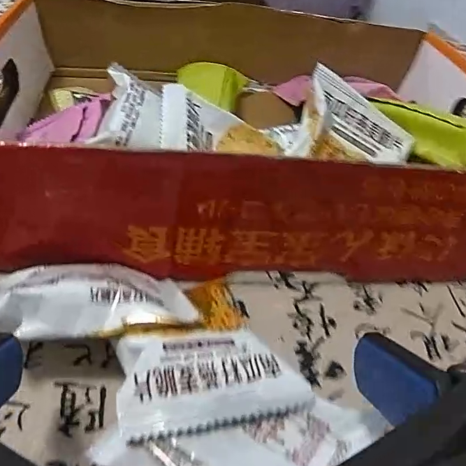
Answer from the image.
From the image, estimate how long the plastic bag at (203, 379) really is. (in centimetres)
I make the plastic bag at (203, 379) about 5.6 centimetres.

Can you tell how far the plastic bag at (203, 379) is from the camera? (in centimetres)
It's 16.2 centimetres away.

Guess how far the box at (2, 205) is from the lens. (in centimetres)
Maybe 20.1 centimetres.

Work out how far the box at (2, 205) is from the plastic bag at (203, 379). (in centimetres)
I'd say 10.5 centimetres.

